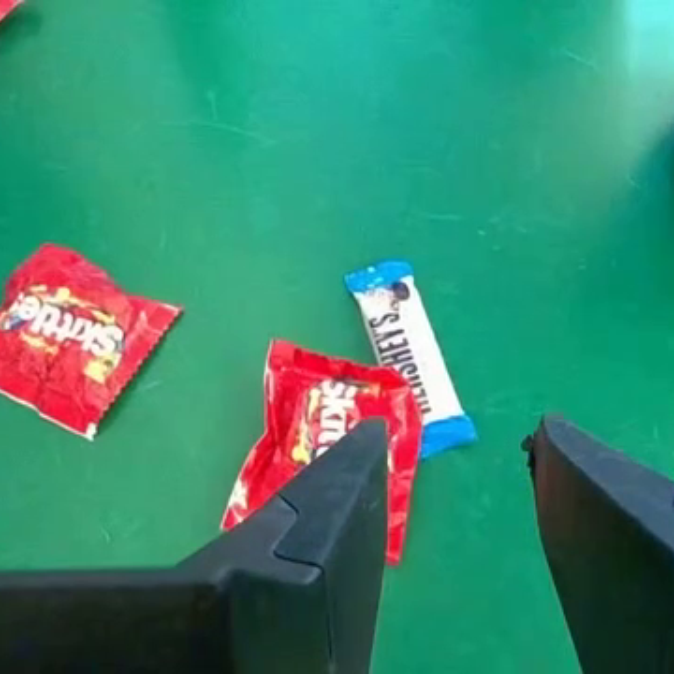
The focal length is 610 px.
left/right shift for the red packet near column 55, row 347: Left: 0.168 m.
remaining TCP advance to the red packet near column 55, row 347: 0.155 m.
